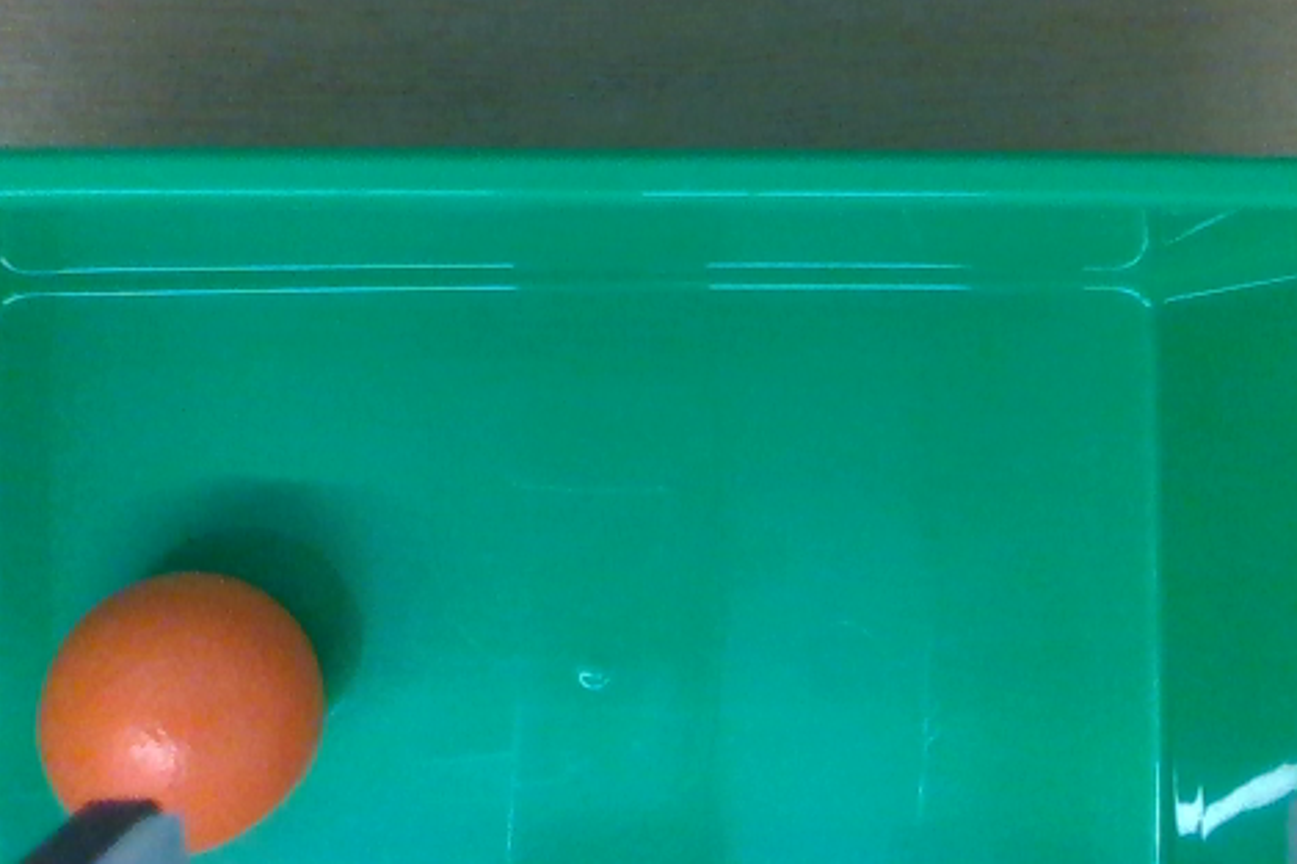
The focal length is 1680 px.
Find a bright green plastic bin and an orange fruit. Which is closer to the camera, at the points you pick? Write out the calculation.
Bright green plastic bin: at (682, 189), depth ≈ 38.6 cm
Orange fruit: at (183, 705), depth ≈ 42.8 cm
Depths: 38.6 < 42.8
Closer to the camera: bright green plastic bin
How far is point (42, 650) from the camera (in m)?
0.493
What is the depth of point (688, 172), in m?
0.386
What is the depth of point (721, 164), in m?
0.387
